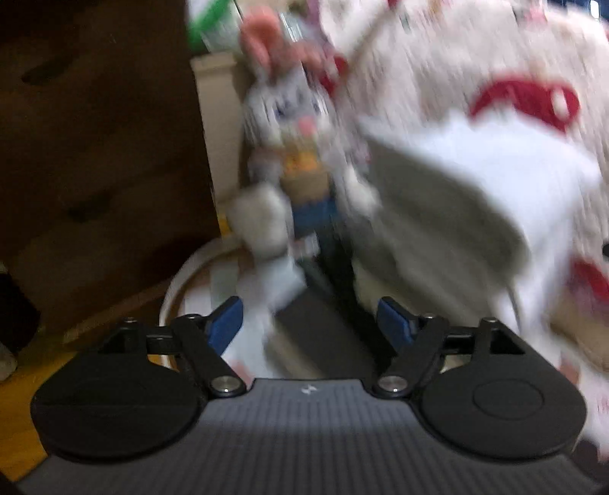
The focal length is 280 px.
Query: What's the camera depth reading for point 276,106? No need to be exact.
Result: 49 cm.
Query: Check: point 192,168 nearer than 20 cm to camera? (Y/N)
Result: N.
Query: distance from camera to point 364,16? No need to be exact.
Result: 46 cm.
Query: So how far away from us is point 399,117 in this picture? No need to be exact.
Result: 50 cm.
